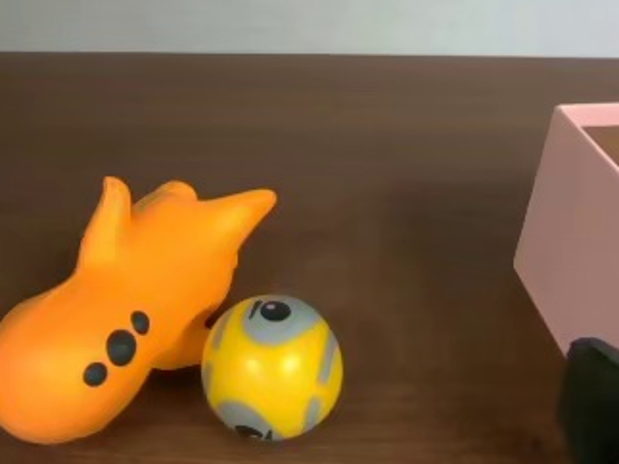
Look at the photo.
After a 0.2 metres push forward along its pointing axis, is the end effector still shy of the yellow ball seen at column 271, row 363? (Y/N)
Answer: N
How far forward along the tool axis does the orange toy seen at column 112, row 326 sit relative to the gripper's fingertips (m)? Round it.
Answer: 0.12 metres
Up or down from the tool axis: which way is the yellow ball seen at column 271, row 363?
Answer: down
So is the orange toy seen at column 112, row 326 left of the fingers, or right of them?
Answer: left
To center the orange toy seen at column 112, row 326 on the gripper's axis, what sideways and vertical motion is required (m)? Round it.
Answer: left: 0.06 metres, then down: 0.10 metres
